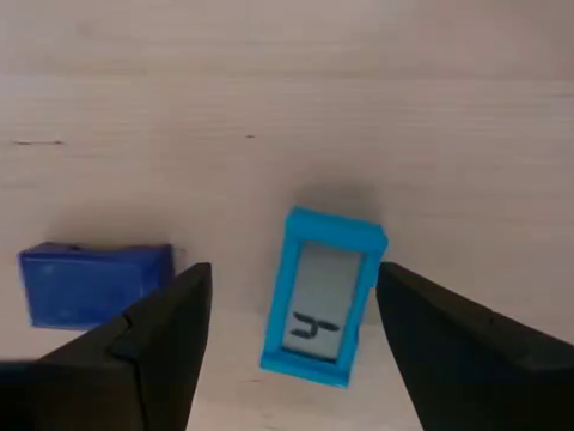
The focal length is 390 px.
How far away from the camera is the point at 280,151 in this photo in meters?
0.14

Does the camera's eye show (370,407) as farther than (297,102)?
Yes

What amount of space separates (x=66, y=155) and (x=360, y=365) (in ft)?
0.49

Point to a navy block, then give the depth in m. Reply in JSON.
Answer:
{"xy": [97, 284], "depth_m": 0.150}

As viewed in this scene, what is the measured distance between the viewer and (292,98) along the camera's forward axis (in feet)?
0.45

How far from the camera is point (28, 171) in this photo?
16.0 cm

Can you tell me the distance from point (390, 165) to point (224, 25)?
0.08 metres

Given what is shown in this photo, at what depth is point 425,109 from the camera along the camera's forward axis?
5.27 inches

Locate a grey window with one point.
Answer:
(323,297)

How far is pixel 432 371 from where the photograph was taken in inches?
3.17

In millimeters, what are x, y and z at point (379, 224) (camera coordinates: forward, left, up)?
(146, -34, -3)

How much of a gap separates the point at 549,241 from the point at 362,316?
0.233ft

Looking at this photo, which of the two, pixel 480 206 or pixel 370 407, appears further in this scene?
pixel 370 407

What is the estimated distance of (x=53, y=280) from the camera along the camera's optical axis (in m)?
0.15

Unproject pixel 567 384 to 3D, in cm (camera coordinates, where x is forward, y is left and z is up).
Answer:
(5.0, -3.5, -2.1)

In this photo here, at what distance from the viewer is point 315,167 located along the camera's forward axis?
5.66 inches

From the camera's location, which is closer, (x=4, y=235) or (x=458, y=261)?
(x=458, y=261)

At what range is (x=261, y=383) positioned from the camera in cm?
17.3
